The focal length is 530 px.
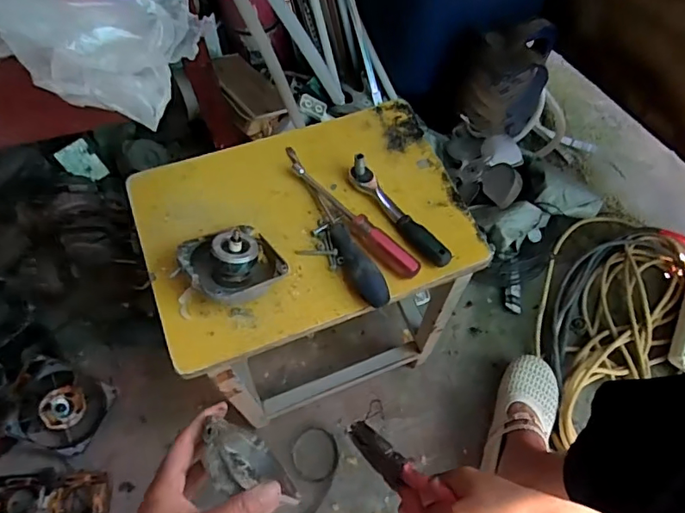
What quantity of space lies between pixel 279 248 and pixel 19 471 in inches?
23.99

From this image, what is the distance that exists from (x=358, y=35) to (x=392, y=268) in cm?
68.3

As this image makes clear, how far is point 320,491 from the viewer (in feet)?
2.729

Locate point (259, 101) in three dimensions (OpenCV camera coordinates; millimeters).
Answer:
(-152, -287, 992)

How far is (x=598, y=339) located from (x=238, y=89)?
80.6 centimetres

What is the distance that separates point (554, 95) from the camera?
49.09 inches

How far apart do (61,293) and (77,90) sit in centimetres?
68.1

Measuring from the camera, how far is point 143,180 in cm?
57.5

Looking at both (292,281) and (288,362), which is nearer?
(292,281)

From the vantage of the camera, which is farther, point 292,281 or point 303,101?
point 303,101

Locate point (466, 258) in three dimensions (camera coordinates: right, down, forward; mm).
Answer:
(129, 2, 538)

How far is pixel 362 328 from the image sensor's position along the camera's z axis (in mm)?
952

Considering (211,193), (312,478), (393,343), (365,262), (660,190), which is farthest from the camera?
(660,190)

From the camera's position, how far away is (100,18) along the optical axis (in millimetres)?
336

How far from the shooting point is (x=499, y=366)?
0.928 m

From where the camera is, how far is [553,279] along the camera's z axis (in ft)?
3.153

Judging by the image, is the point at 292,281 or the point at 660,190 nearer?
the point at 292,281

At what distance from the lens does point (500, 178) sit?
0.950m

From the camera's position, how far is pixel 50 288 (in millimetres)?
947

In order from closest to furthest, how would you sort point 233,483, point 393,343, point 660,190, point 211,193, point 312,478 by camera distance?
1. point 233,483
2. point 211,193
3. point 312,478
4. point 393,343
5. point 660,190

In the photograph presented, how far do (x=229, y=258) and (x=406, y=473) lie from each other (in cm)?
25.1

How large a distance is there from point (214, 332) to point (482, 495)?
0.278m

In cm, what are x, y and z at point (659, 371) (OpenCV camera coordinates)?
(57.1, 20.7, 90.4)
